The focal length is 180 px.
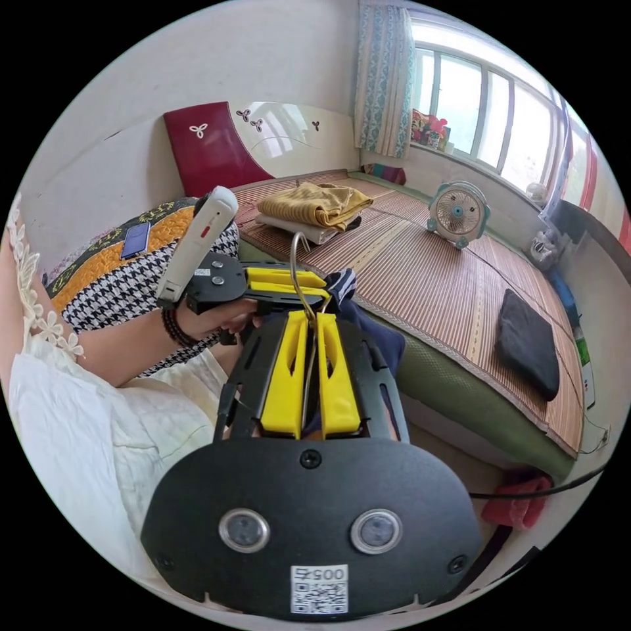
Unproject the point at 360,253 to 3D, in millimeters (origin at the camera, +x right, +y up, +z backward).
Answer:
(160, 240, -637)

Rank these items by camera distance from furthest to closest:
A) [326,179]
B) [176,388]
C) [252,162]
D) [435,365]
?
[326,179] > [252,162] > [435,365] > [176,388]

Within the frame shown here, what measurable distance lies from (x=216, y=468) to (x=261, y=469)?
0.047 ft

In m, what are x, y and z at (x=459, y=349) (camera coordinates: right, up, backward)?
(0.389, -0.082, -0.410)

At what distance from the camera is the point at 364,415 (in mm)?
62

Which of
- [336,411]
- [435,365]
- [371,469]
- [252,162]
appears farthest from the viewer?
[252,162]

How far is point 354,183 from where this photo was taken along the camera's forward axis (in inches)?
53.31

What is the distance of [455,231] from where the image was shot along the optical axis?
28.44 inches

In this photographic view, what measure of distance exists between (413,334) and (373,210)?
2.766 feet

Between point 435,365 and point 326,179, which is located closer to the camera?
point 435,365

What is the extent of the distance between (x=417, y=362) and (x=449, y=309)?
223 millimetres

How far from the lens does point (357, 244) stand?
671 mm

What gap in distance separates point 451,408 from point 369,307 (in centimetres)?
37.7

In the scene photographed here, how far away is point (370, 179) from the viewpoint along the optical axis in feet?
4.875

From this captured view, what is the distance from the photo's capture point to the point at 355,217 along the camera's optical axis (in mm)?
669

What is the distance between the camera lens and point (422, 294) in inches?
20.99

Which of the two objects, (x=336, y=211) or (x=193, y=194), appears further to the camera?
(x=193, y=194)

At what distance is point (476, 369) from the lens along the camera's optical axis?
0.373m

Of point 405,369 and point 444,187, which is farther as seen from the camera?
point 444,187

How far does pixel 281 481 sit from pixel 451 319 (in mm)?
610

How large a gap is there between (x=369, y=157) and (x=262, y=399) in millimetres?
2405

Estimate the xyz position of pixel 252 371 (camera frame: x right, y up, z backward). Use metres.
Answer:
(-0.028, -0.023, -0.076)

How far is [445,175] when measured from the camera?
121.3 centimetres
